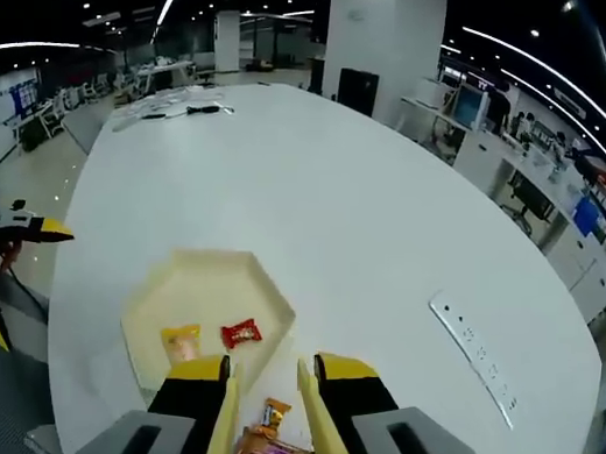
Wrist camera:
* **range to the spot at pixel <96, 83>:** 371.9 cm.
* **far object the spot at pixel <126, 264> vs the spot at pixel <139, 70>:** The spot at pixel <139, 70>.
* **the spot at pixel <233, 150> distance from lens:** 63.6 cm.
* **the spot at pixel <261, 150> camera range:** 64.8 cm.
* **more distant of the spot at pixel <103, 325> / the spot at pixel <277, 420>:** The spot at pixel <103, 325>.
* **dist the spot at pixel <103, 325> to the spot at pixel <233, 150>:** 53.5 cm.
* **spatial distance the spot at pixel <261, 150> to the spot at pixel <96, 83>:** 681.8 cm.
